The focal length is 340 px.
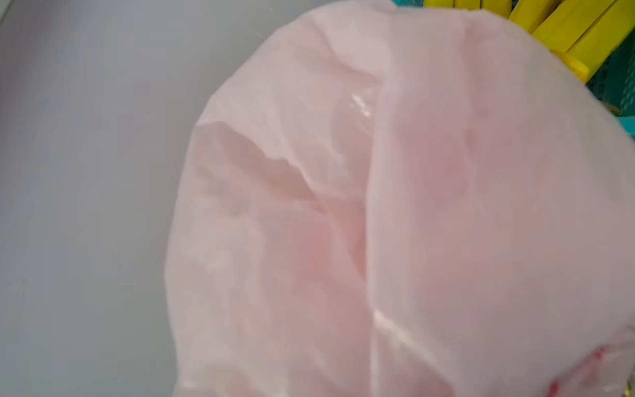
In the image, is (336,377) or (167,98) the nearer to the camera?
(336,377)

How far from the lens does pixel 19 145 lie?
0.227 metres

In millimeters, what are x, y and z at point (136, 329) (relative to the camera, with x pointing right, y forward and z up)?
(-148, 318, -99)

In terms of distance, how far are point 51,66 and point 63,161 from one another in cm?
5.7

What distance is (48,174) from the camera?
0.796 ft

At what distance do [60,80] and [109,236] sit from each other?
11.0 cm

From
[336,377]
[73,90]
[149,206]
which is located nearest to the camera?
[336,377]

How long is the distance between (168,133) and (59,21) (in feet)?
0.315

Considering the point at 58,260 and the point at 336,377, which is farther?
the point at 58,260

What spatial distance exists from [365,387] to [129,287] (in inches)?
11.08

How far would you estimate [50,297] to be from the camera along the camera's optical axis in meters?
0.269

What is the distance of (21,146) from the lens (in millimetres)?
228

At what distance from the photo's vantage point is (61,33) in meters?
0.222

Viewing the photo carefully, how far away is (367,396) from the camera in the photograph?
0.237ft

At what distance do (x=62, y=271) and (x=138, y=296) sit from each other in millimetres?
60

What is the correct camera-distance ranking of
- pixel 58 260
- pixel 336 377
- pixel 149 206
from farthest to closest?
pixel 149 206 > pixel 58 260 > pixel 336 377

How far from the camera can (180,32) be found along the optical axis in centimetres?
27.4

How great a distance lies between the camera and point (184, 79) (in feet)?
0.941

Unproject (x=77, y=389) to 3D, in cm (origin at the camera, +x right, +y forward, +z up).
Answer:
(-18.0, 30.3, -13.3)

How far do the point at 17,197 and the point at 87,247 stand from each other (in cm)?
5.5

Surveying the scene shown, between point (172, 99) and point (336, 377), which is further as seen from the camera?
point (172, 99)

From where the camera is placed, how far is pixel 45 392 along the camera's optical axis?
0.285 meters

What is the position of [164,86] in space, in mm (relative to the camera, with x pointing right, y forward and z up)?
(-119, 277, 84)
